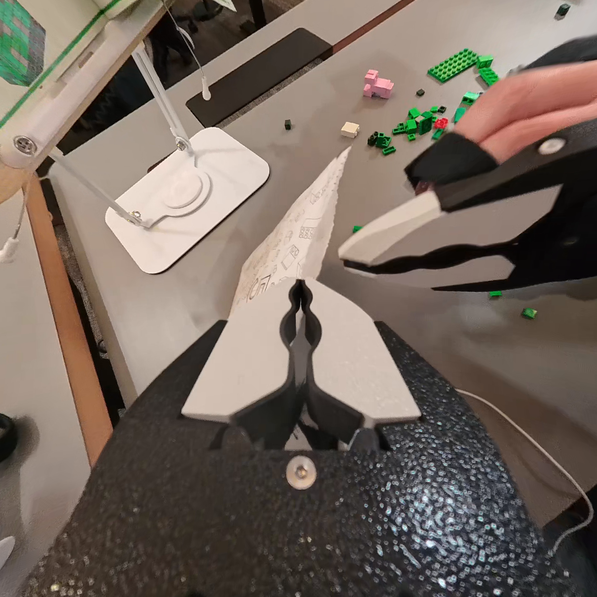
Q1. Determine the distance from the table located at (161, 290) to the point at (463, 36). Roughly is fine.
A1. 22 inches

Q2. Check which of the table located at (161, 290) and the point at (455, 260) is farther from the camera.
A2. the table located at (161, 290)

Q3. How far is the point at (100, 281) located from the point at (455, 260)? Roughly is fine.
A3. 16 inches

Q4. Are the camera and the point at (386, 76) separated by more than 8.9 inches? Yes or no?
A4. yes

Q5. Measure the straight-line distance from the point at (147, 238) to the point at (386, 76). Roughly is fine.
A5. 17 inches

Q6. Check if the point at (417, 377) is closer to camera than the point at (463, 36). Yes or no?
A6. yes

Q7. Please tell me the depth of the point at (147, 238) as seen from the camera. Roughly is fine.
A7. 14 inches

